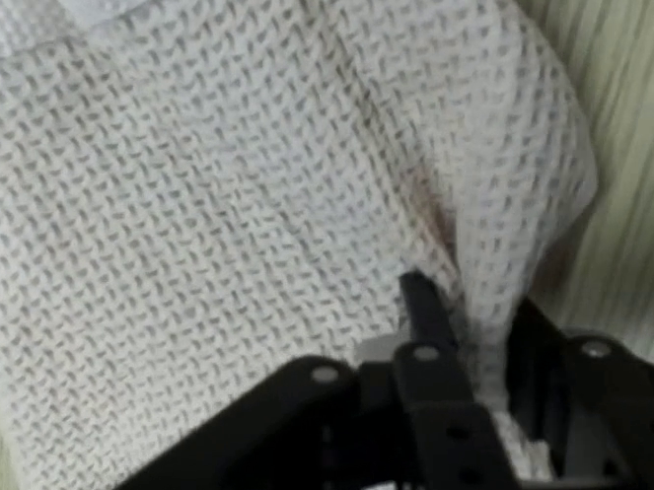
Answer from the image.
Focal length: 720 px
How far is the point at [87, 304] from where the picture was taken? About 192 millimetres.
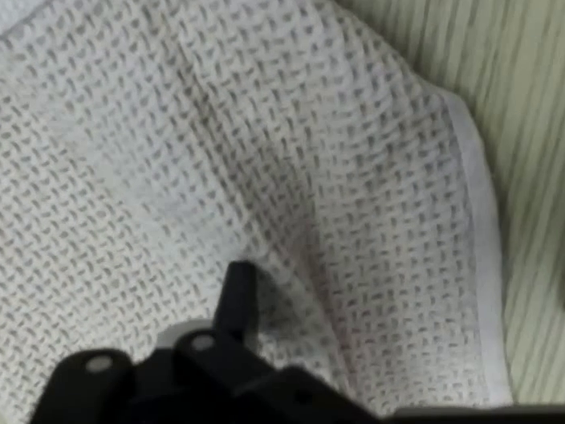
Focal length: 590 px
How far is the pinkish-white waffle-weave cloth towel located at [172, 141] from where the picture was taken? About 147 millimetres.
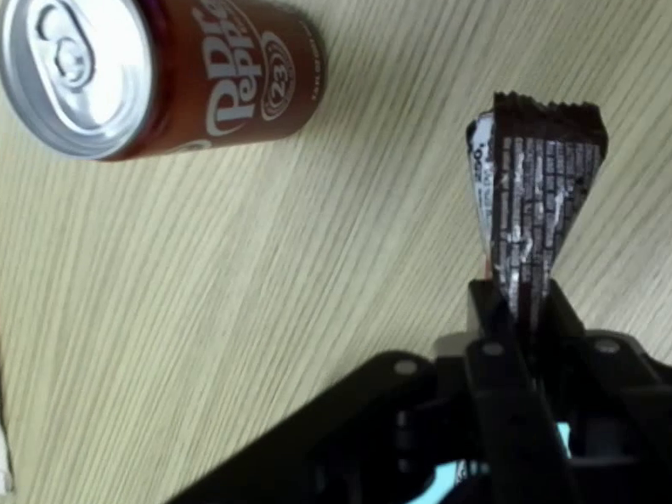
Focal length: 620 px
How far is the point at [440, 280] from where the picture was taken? About 258 millimetres.
